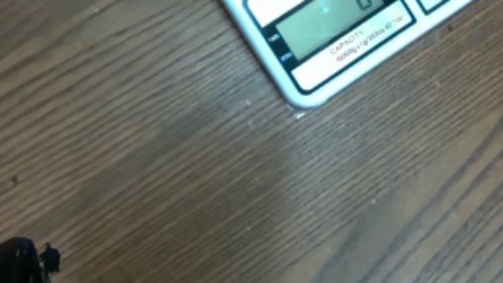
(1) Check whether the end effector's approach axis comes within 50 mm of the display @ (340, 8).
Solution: Yes
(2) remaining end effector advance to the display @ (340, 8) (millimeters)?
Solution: 168
